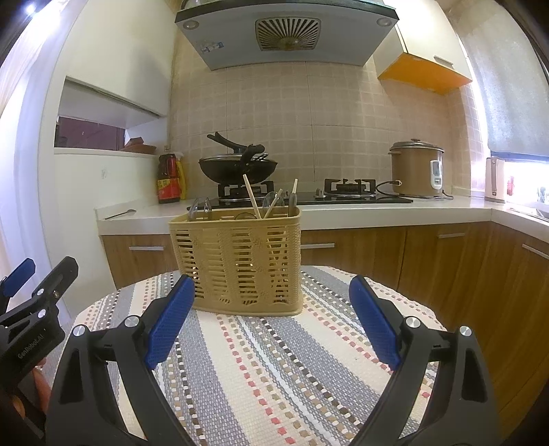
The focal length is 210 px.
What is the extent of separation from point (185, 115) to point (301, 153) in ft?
2.271

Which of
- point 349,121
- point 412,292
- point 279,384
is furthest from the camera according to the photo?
point 349,121

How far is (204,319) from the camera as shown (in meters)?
0.277

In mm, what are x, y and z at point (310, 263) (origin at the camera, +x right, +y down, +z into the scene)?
(96, 107, 546)

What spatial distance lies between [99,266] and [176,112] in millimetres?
922

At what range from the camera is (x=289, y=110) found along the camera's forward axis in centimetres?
99.4

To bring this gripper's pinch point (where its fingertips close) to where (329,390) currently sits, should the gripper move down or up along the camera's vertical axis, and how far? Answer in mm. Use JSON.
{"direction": "down", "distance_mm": 126}

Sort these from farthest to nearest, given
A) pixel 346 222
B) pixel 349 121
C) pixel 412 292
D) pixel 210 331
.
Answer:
pixel 349 121 → pixel 412 292 → pixel 346 222 → pixel 210 331

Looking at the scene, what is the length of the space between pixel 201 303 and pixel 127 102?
92.1 centimetres

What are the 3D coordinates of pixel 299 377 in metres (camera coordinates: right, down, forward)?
(0.026, 0.158, 0.173)

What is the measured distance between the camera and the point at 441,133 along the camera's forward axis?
0.946 metres

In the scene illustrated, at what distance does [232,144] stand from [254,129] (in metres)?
0.337

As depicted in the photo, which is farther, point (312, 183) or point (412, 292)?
point (312, 183)

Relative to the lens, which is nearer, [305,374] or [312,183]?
[305,374]

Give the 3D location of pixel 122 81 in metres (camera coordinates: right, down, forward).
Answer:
(-0.636, -0.598, 0.561)

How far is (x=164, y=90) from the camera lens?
0.908 m

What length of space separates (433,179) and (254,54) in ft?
3.506

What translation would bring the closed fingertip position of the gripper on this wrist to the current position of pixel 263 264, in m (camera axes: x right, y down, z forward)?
(-0.014, 0.016, 0.134)

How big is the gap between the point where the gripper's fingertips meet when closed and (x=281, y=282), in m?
0.147

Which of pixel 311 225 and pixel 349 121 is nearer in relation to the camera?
pixel 311 225

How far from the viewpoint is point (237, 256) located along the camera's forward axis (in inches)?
10.35

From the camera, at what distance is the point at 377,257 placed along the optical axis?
542 millimetres

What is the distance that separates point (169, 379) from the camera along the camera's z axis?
0.162 meters

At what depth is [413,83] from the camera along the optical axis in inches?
33.64

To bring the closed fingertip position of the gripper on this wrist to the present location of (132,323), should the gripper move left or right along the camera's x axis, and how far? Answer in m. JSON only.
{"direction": "left", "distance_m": 0.056}

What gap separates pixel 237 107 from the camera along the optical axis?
999 mm

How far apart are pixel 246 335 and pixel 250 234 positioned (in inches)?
5.21
